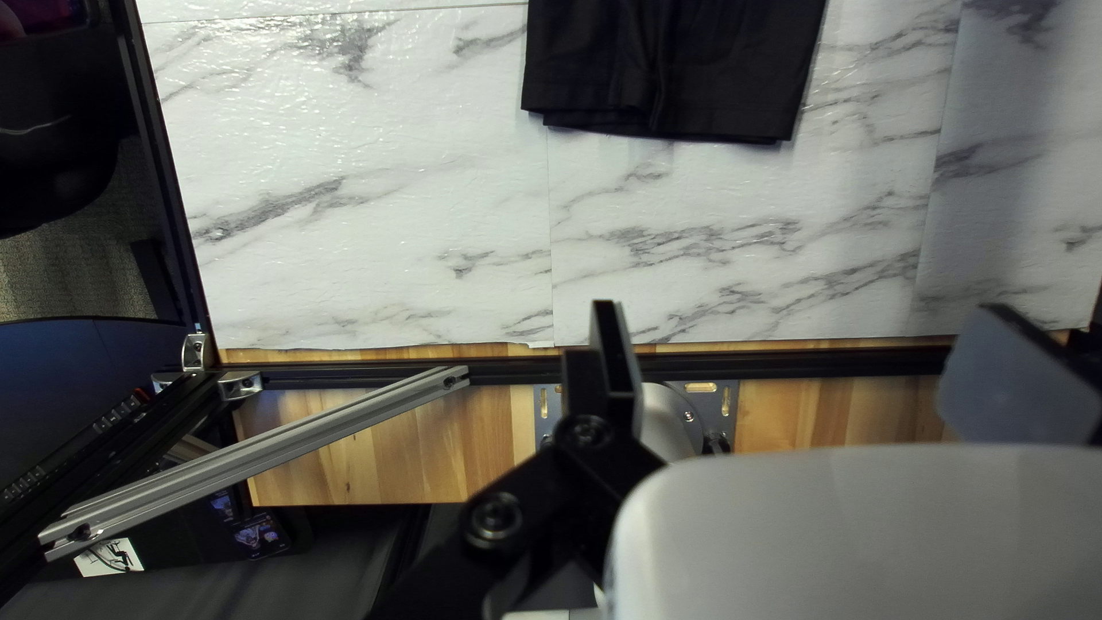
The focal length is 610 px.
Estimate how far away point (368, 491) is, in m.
0.606
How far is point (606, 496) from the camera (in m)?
0.096
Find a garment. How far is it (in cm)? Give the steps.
Pixel: (683, 69)
Endpoints: (524, 72), (807, 72)
Span in the image = 807 - 524 = 283 px
Real span ~ 20.8 cm
Distance = focal length * real span / span in the image = 610 * 20.8 / 283 = 44.8 cm
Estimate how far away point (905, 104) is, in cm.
46.5
